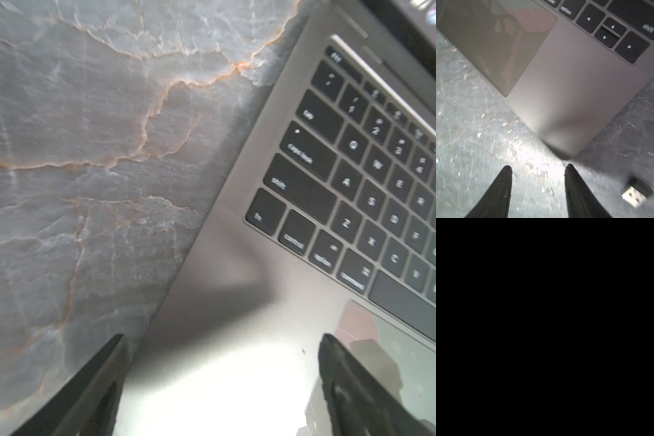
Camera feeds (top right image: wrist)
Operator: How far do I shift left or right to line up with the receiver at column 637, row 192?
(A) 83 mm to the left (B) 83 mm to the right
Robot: (B)
